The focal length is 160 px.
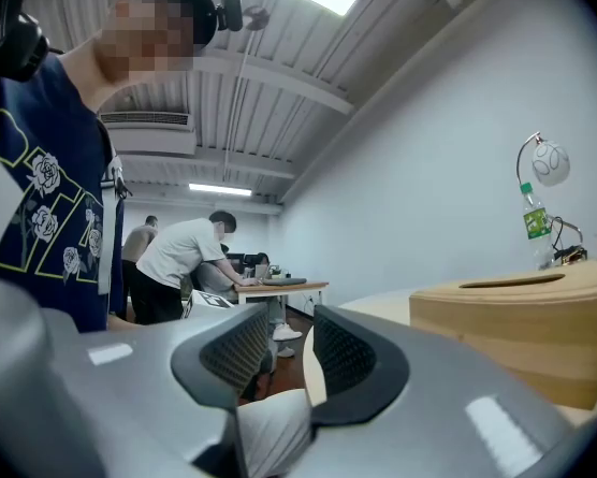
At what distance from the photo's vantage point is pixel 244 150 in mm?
2665

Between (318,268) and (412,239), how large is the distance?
154.0 cm

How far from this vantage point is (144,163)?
236.9 centimetres

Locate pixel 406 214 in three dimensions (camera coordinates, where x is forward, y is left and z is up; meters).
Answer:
(1.293, -0.962, 0.208)

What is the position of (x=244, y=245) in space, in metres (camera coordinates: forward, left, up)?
(4.080, 1.411, -0.177)

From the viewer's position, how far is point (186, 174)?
303.0cm

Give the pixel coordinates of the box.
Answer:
(523,317)

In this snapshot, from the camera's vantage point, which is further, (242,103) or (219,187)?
(219,187)

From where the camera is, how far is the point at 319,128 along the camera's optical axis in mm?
2285

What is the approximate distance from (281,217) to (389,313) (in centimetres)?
364.2

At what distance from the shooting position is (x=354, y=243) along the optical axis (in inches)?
74.18

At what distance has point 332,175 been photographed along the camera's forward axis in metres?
2.217

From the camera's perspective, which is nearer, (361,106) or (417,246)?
(417,246)

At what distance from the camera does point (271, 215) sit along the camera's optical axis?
14.442 ft

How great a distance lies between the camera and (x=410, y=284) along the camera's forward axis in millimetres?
1258

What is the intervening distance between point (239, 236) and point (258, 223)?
61.3 centimetres

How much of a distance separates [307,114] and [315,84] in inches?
23.70

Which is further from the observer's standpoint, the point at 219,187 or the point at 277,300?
the point at 219,187
